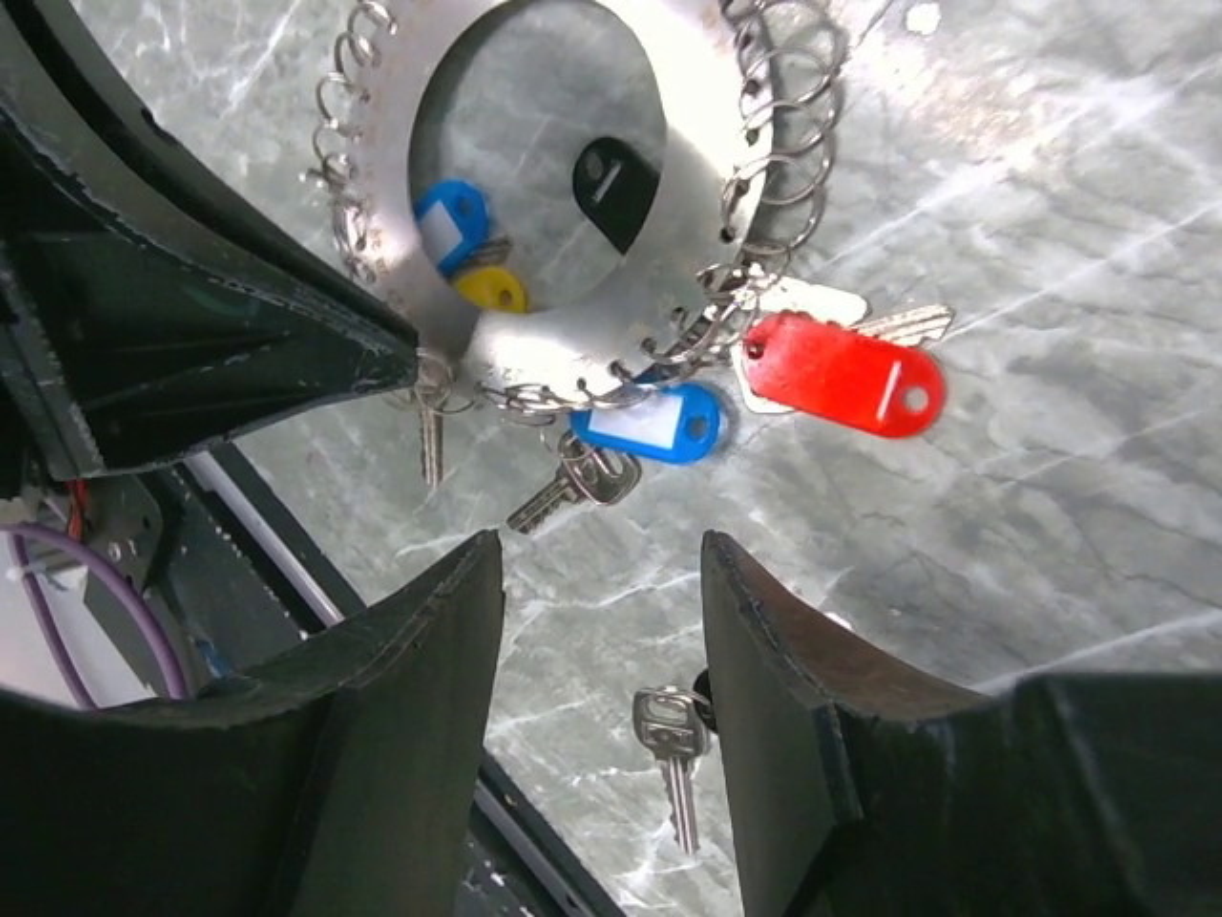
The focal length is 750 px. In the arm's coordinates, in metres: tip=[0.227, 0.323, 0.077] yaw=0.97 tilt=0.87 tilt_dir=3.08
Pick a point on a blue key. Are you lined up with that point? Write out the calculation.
Blue key: at (673, 428)
Where the gripper would land if lowered vertically: (732, 489)
Gap right in the picture ≈ -0.013 m
Gap up in the picture ≈ 0.017 m
Picture right, in the arm's axes = (cos(yaw), sin(yaw)) = (cos(0.97), sin(0.97)) = (0.565, 0.825)
Picture up, in the arm's axes = (-sin(yaw), cos(yaw)) = (-0.825, 0.565)
Move = gap right · picture right + gap up · picture up = -0.013 · (0.565, 0.825) + 0.017 · (-0.825, 0.565) = (-0.021, -0.001) m
Goal = tip + move = (0.227, 0.323) + (-0.021, -0.001) = (0.206, 0.322) m
Length of the move = √((-0.021)² + (-0.001)²) = 0.021 m
Lined up (within 0.02 m)? 0.021 ≥ 0.02, so no
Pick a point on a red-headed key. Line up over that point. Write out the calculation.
Red-headed key: at (875, 386)
Where the gripper would land if lowered vertically: (732, 489)
Gap right in the picture ≈ 0.038 m
Gap up in the picture ≈ 0.030 m
Picture right, in the arm's axes = (cos(yaw), sin(yaw)) = (cos(0.97), sin(0.97)) = (0.565, 0.825)
Picture up, in the arm's axes = (-sin(yaw), cos(yaw)) = (-0.825, 0.565)
Move = gap right · picture right + gap up · picture up = 0.038 · (0.565, 0.825) + 0.030 · (-0.825, 0.565) = (-0.003, 0.048) m
Goal = tip + move = (0.227, 0.323) + (-0.003, 0.048) = (0.224, 0.371) m
Length of the move = √((-0.003)² + 0.048²) = 0.048 m
Lined up before moving (within 0.02 m)? 0.048 ≥ 0.02, so no
